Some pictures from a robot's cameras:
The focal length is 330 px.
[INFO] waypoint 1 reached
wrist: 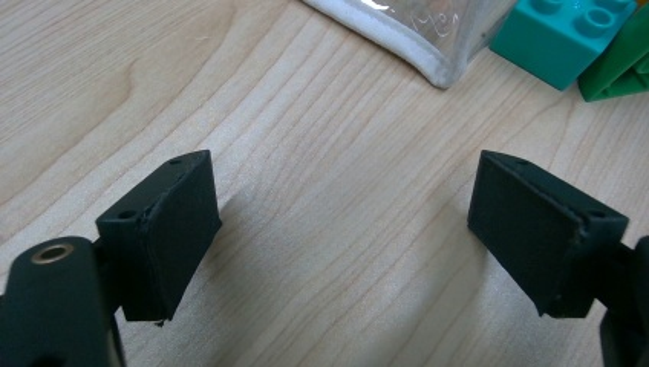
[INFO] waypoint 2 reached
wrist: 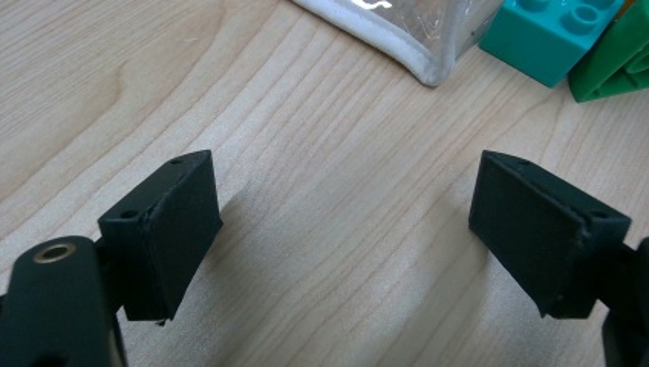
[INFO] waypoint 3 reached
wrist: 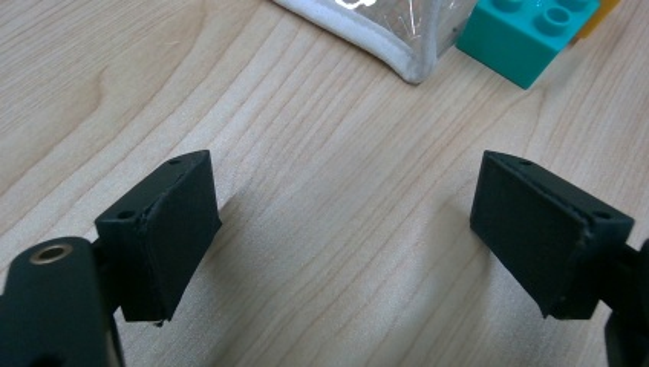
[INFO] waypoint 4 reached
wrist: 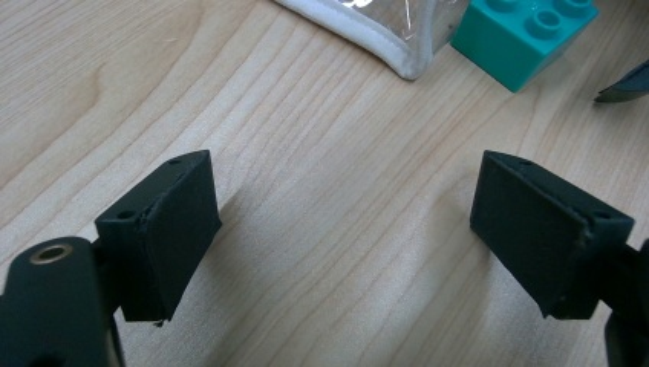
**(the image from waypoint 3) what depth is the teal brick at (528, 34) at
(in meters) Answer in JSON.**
{"answer_m": 0.110}

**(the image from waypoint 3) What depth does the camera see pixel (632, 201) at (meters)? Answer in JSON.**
{"answer_m": 0.107}

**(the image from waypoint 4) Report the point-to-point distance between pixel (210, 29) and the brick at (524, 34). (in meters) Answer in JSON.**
{"answer_m": 0.117}

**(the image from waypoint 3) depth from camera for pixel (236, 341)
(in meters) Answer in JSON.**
{"answer_m": 0.089}

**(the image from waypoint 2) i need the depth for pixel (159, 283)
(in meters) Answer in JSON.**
{"answer_m": 0.064}

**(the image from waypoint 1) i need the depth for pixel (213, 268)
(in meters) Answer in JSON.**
{"answer_m": 0.096}

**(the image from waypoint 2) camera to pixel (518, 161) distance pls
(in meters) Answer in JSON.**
{"answer_m": 0.080}

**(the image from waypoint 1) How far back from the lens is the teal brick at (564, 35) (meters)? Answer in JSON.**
{"answer_m": 0.111}

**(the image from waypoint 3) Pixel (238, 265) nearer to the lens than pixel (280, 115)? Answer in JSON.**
{"answer": true}

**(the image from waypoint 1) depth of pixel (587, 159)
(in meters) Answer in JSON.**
{"answer_m": 0.113}

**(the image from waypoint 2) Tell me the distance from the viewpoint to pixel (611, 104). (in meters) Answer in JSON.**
{"answer_m": 0.122}

